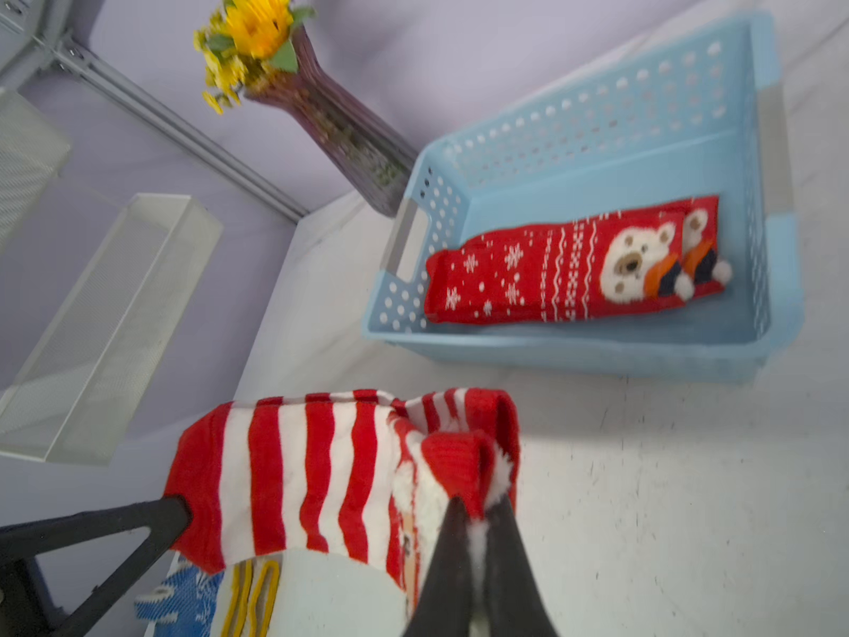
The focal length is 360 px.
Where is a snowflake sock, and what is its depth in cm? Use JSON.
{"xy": [599, 266], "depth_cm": 27.9}
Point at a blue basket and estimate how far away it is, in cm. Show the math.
Location: (667, 129)
Edge pixels: (394, 225), (792, 194)
Apparent size = sqrt((792 - 394)**2 + (225 - 194)**2) = 399 px
Real size ~ 29.8 cm
Distance from the camera = focal length * real size / apparent size = 360 * 29.8 / 399 = 26.9 cm
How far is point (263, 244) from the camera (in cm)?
70.6
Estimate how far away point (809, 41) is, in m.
0.282
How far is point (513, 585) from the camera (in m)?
0.065
